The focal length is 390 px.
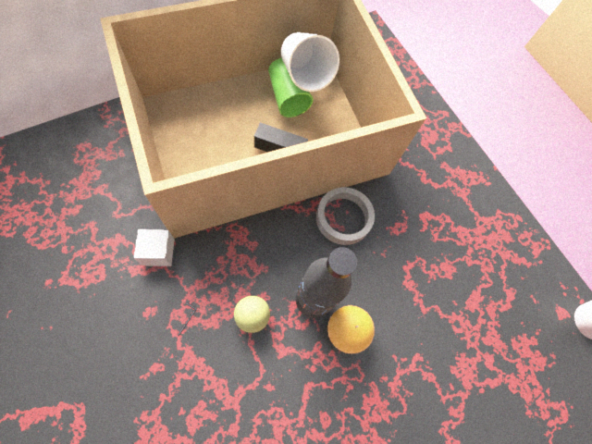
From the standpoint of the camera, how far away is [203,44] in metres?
0.663

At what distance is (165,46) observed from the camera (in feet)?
2.097

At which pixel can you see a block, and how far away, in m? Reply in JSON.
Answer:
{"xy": [275, 139], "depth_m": 0.673}

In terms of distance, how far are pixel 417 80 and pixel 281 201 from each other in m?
0.408

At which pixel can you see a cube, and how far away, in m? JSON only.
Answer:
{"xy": [154, 247], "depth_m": 0.581}

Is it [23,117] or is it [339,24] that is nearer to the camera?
[339,24]

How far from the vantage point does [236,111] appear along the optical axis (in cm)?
73.1

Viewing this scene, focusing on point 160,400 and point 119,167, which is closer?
point 160,400

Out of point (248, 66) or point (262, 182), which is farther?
point (248, 66)

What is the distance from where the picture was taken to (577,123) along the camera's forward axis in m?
1.978

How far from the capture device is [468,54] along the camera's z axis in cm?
208.3

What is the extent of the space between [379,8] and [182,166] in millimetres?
1940

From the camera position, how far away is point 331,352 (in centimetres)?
59.3

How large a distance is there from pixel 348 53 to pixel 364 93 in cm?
8.5

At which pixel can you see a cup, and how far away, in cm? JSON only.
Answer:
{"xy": [310, 60], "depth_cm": 69.6}

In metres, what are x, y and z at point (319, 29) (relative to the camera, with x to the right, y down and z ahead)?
(0.044, -0.360, 0.723)

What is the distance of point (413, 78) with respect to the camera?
0.803 m

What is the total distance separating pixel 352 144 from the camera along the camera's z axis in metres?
0.552

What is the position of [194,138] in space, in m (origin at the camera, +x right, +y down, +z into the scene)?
(-0.184, -0.152, 0.703)

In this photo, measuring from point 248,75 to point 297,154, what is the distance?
12.96 inches
